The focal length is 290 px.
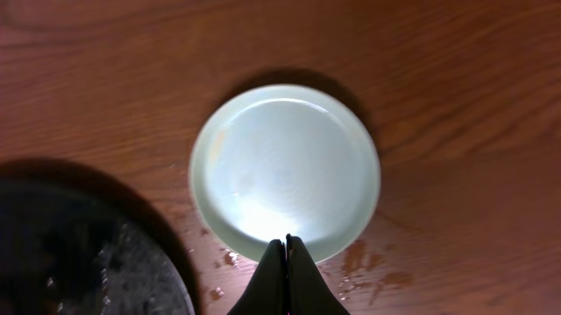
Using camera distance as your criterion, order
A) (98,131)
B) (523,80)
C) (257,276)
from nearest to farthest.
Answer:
(257,276) → (523,80) → (98,131)

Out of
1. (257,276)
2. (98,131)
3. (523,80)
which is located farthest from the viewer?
(98,131)

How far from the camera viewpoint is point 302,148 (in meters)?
0.290

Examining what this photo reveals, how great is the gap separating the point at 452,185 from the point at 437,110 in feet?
0.260

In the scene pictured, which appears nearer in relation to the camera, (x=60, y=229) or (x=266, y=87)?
(x=266, y=87)

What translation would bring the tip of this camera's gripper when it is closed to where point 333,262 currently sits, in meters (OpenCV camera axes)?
(0.062, 0.085, 0.223)

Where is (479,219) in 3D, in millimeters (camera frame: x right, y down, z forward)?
(210, 65, 292)

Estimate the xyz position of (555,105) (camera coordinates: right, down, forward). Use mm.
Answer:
(260, -48, 264)

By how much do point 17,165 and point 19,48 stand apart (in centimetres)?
13.3

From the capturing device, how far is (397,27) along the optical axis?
0.264 metres

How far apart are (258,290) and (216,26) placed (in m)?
0.274

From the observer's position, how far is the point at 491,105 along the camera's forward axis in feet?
0.883

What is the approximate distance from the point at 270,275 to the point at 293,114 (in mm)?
227

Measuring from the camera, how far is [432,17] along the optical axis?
0.259m

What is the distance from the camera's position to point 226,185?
305mm

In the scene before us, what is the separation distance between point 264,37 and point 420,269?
11.68 inches

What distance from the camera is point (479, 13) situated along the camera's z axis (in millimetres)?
255

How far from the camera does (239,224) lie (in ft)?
1.029

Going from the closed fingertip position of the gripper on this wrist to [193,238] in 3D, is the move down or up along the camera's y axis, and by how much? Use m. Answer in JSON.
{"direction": "down", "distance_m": 0.061}

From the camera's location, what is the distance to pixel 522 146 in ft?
0.899

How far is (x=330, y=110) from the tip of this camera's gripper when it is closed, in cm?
20.6

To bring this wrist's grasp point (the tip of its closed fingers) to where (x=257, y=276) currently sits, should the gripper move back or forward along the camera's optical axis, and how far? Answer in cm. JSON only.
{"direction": "back", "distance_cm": 2.6}

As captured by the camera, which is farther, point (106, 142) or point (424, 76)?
point (106, 142)

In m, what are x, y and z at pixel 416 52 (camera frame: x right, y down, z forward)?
(0.131, -0.098, 0.266)

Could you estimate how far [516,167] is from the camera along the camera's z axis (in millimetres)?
279

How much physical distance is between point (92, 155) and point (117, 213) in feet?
0.234

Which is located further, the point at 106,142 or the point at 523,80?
the point at 106,142
